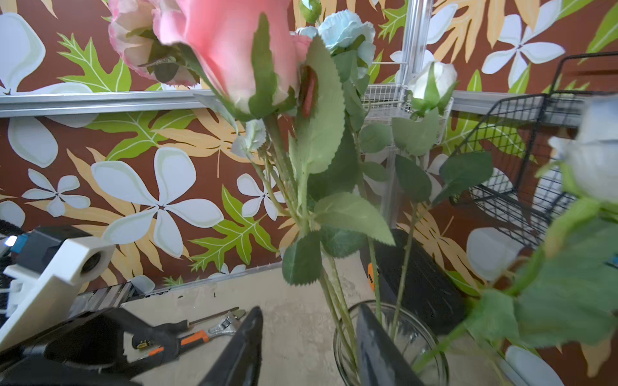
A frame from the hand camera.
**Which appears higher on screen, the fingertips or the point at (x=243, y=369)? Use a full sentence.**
In the photo, the fingertips appear higher than the point at (x=243, y=369).

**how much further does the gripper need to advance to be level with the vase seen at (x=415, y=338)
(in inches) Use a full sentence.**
The remaining forward travel before the fingers are even with the vase seen at (x=415, y=338) is 2.6 inches.

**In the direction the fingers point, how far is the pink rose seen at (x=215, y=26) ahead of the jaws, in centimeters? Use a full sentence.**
The forward offset of the pink rose seen at (x=215, y=26) from the gripper's fingertips along the tool axis is 3.2 centimeters.

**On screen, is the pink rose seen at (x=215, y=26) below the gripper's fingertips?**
No.

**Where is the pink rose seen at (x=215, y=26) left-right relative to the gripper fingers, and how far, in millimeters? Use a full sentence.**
The left-right offset of the pink rose seen at (x=215, y=26) with respect to the end effector is 34 millimeters to the left.

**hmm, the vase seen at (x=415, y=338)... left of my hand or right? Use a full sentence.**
In this image, the vase seen at (x=415, y=338) sits on the gripper's right.

